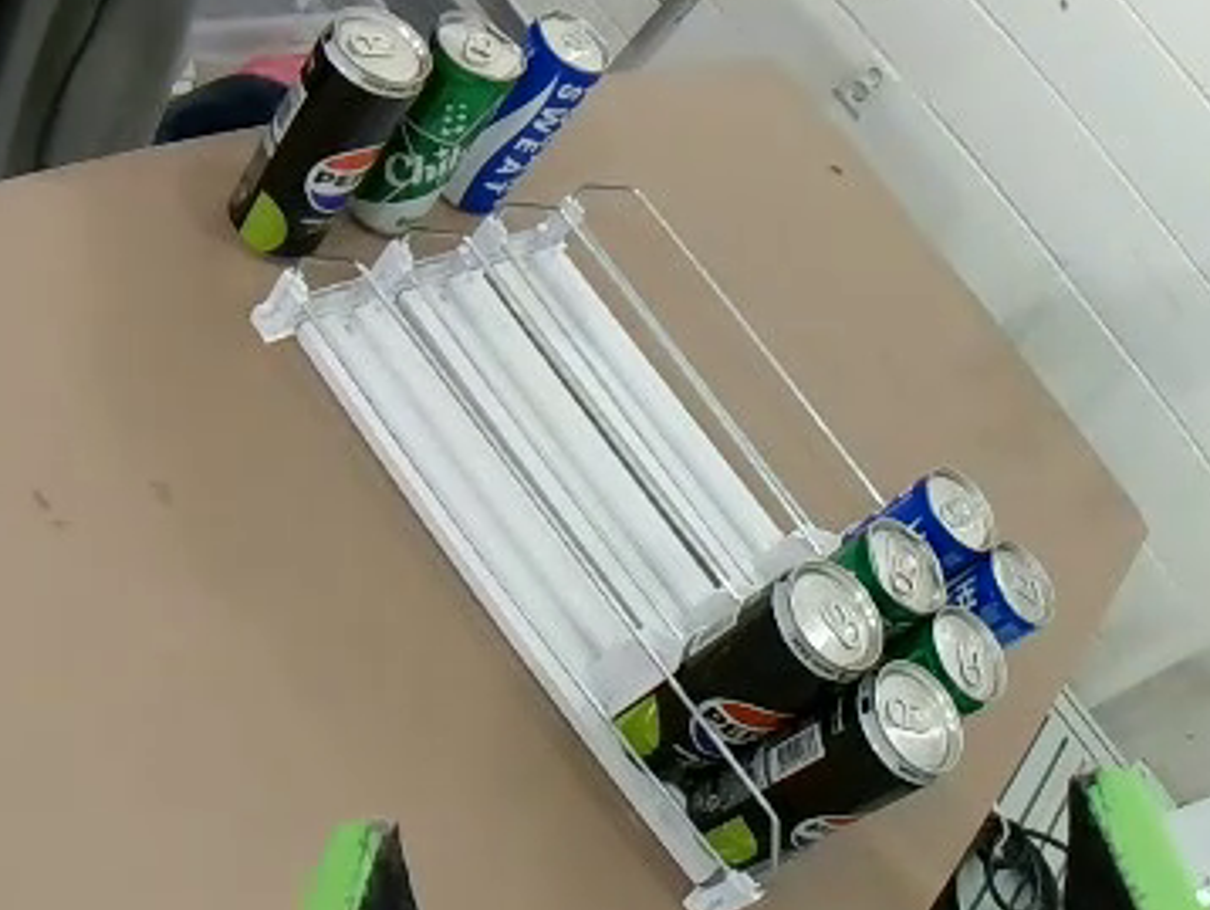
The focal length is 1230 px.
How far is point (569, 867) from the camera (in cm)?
53.7
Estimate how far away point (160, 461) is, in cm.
50.5
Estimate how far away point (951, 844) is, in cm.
71.5
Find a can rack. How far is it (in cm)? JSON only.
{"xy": [610, 519], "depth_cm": 66.6}
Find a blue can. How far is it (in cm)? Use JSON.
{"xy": [948, 509], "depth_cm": 63.5}
